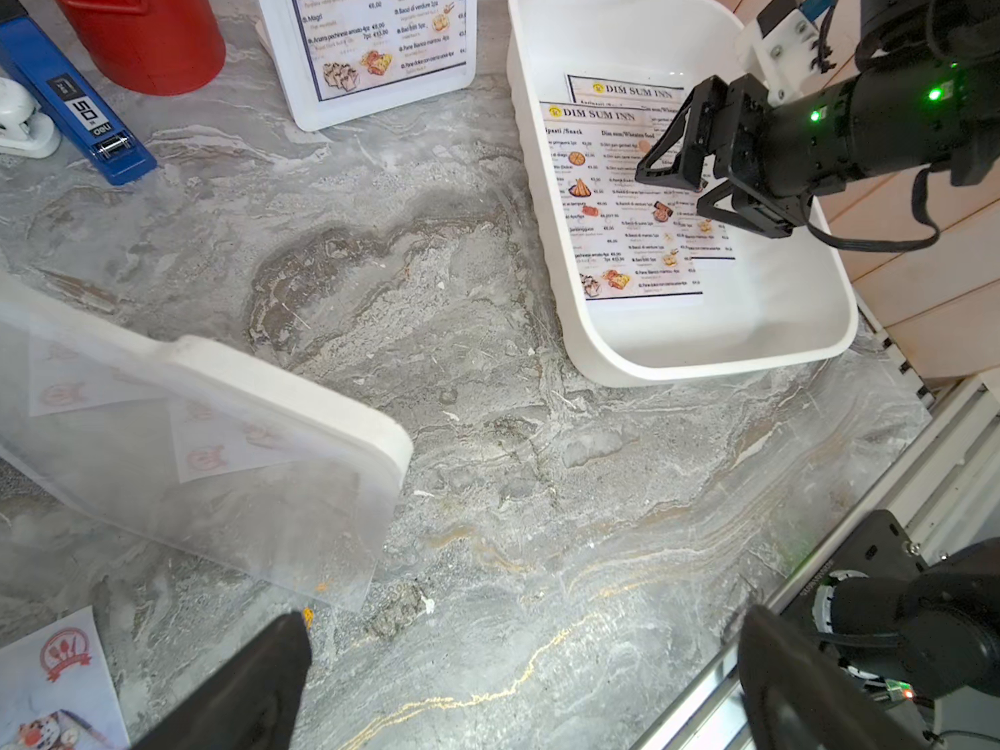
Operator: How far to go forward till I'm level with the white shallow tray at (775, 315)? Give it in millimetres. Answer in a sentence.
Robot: Along where the gripper points, the separation between its tips and the white shallow tray at (775, 315) is 323 millimetres.
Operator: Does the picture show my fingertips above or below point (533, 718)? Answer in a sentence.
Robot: In the picture, the fingertips are above point (533, 718).
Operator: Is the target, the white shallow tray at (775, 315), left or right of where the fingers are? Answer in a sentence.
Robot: To line up with the white shallow tray at (775, 315), the gripper must shift right.
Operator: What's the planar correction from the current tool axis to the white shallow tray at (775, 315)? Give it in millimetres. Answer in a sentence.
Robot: The sideways and vertical offset from the gripper's axis to the white shallow tray at (775, 315) is 231 millimetres to the right and 52 millimetres down.
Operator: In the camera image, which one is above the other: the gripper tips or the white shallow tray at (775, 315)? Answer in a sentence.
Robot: The white shallow tray at (775, 315) appears above the gripper tips in the camera image.
